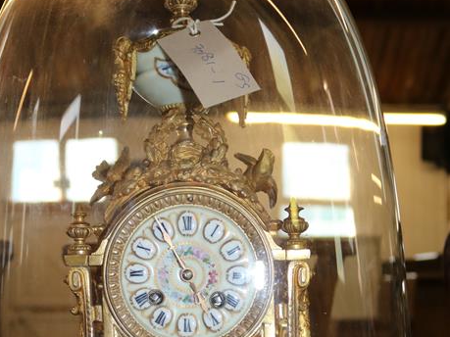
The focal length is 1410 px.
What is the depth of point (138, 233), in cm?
87.4
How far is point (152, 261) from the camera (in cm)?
87.6
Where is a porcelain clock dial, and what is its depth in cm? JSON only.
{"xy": [187, 272], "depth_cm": 87.5}
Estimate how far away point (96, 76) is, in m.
1.000
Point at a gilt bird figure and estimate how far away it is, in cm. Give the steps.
Position in the image: (261, 173)
Edges: (248, 154), (274, 205)
Size in pixels = √((274 − 248)² + (205 − 154)²) = 57 px
True size ≈ 3.6 cm
Distance from the camera = focal length × true size / size in pixels = 1410 × 3.6 / 57 = 89.1 cm
